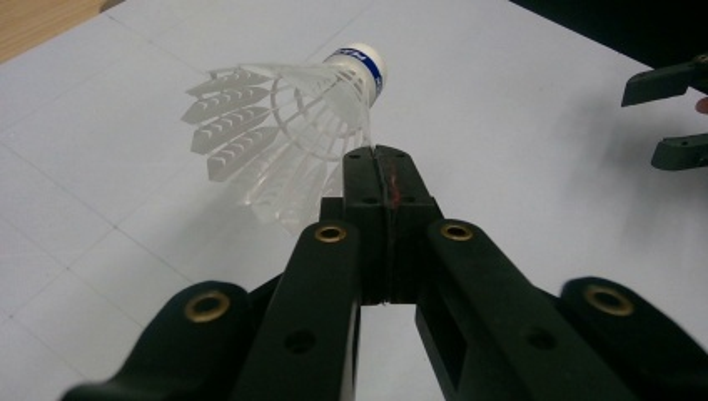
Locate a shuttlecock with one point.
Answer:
(289, 116)

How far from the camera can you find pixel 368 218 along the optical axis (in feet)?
0.293
